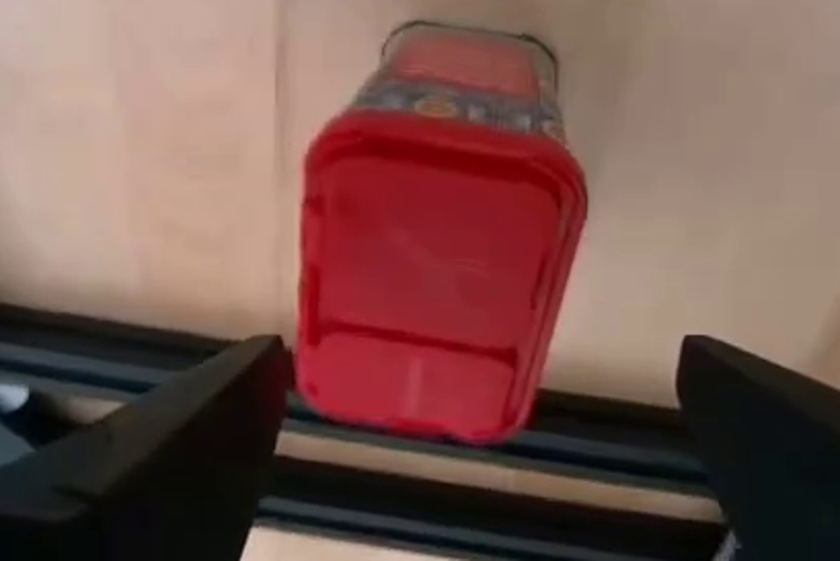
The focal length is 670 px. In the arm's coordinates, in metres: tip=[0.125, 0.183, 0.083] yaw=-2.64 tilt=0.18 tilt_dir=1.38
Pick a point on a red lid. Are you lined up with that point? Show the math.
Red lid: pixel (444, 200)
Going straight down, the gripper lands at: (491, 330)
Offset right in the image ≈ -0.008 m
Offset up in the image ≈ 0.024 m
Image right, in the arm's axes = (cos(yaw), sin(yaw)) = (cos(-2.64), sin(-2.64)) = (-0.877, -0.481)
Image up, in the arm's axes = (-sin(yaw), cos(yaw)) = (0.481, -0.877)
Move = offset right × image right + offset up × image up = -0.008 × (-0.877, -0.481) + 0.024 × (0.481, -0.877) = (0.019, -0.017) m
Target = tip + move = (0.125, 0.183) + (0.019, -0.017) = (0.144, 0.166) m
Length of the move = √(0.019² + (-0.017)²) = 0.025 m
Lined up (within 0.02 m)? 0.025 ≥ 0.02, so no
